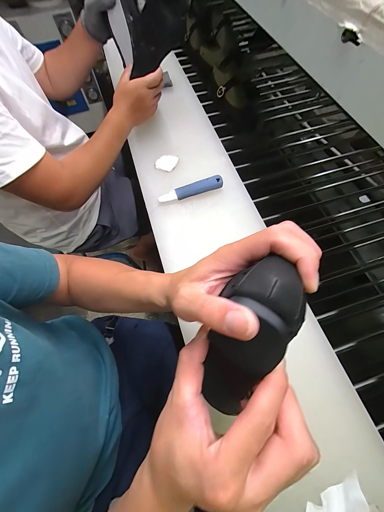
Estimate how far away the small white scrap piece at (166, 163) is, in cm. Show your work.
Opposite edges: (154, 163), (177, 163)
True span ~ 5.9 cm
Apparent span = 177 - 154 = 23 px
Focal length ~ 220 px
Depth = focal length * true span / apparent span = 220 * 5.9 / 23 = 56.4 cm
